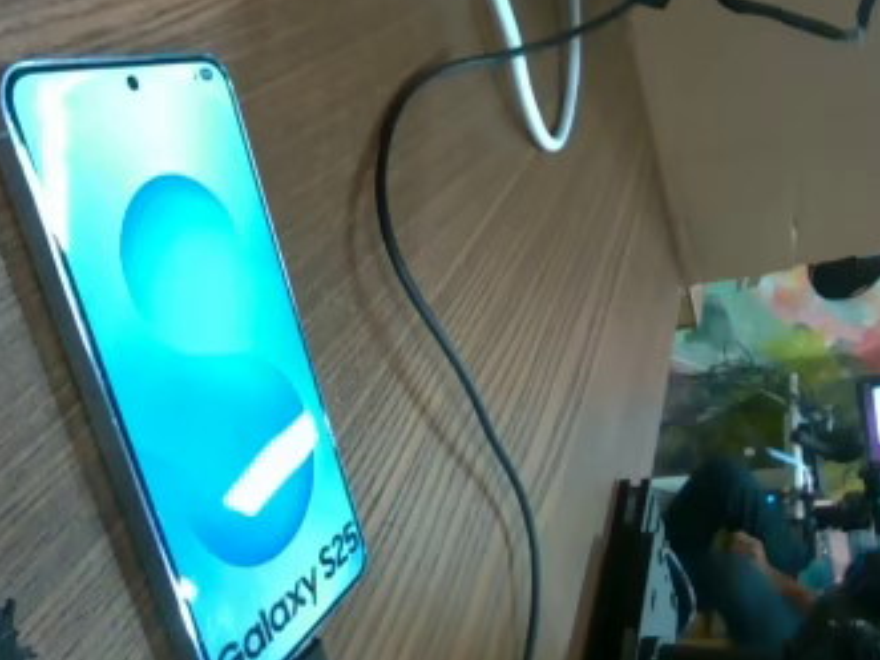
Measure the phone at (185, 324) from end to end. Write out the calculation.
Physical size ≈ 14.4 cm
Endpoints: (92, 60), (301, 649)
Size in the image = √((301 − 92)² + (649 − 60)²) = 625 px
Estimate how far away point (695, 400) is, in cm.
236.1
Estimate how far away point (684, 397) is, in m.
2.394
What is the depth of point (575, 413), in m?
0.481
